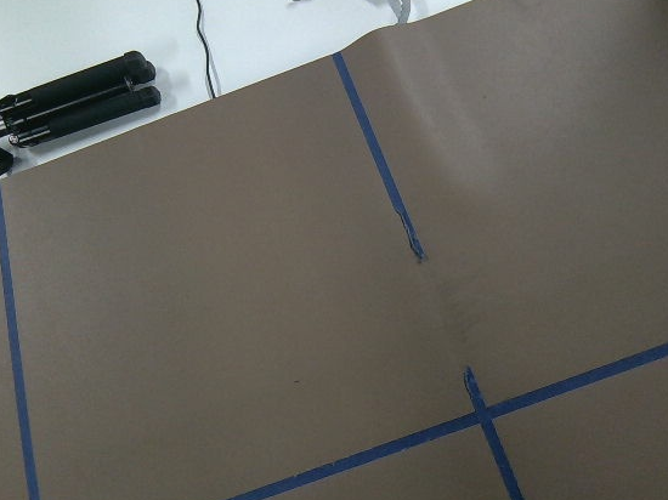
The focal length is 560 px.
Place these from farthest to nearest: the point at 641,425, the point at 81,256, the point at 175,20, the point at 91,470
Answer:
1. the point at 175,20
2. the point at 81,256
3. the point at 91,470
4. the point at 641,425

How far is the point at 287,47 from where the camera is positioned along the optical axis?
0.752 meters

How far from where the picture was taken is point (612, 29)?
0.571 m

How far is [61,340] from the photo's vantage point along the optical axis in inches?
21.98

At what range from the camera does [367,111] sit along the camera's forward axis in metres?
0.587

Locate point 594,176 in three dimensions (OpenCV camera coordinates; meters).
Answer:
(0.242, -0.068, 0.524)

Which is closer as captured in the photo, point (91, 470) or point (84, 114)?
point (91, 470)

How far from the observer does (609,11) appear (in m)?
0.578

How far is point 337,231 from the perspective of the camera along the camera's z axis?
549 millimetres

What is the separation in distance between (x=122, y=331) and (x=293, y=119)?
0.276m

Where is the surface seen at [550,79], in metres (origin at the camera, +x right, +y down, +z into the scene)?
(0.216, -0.170, 0.565)

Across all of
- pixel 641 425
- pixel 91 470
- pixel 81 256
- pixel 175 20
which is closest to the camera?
pixel 641 425

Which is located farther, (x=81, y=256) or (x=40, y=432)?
(x=81, y=256)

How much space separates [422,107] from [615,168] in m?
0.193

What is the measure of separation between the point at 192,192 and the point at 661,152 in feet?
1.497

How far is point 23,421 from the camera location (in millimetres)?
536

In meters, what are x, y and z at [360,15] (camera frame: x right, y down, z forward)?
(0.034, -0.308, 0.750)

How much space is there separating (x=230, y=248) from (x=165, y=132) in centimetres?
15.9

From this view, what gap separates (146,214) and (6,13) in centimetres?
50.8

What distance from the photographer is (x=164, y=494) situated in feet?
1.617

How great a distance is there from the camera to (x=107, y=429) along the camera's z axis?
521 mm

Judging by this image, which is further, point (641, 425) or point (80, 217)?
point (80, 217)

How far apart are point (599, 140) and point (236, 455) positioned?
44.4cm
